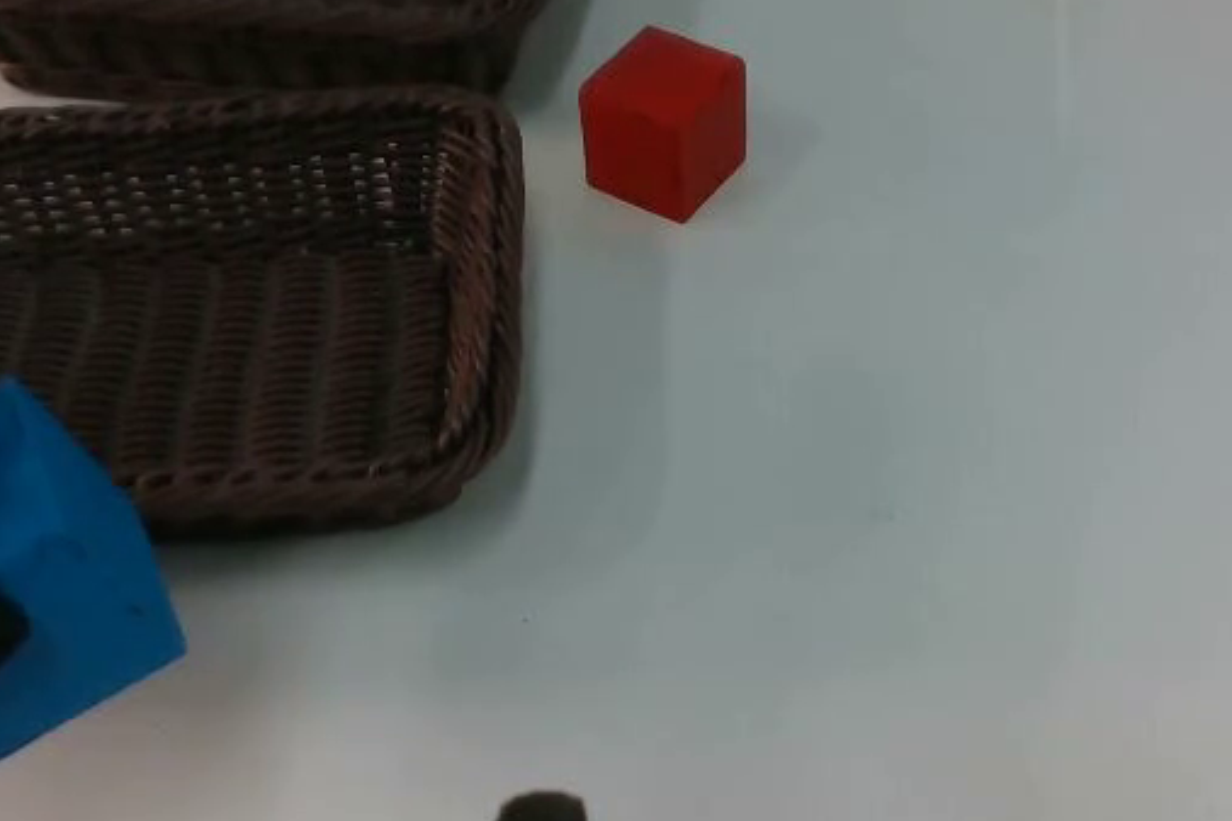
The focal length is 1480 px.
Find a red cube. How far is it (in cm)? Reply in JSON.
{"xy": [662, 120], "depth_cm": 55.9}
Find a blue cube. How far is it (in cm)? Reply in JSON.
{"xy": [25, 557], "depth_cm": 28.1}
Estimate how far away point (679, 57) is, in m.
0.581
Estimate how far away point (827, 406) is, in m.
0.525
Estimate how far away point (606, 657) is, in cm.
46.1
